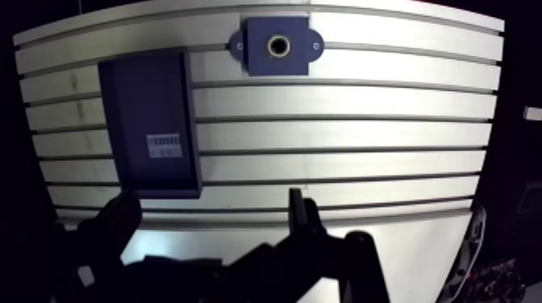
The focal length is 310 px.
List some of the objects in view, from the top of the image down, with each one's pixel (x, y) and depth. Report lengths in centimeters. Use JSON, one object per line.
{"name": "blue block with hole", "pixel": [265, 46], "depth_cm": 35.6}
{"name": "dark blue tray", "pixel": [147, 97], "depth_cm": 40.0}

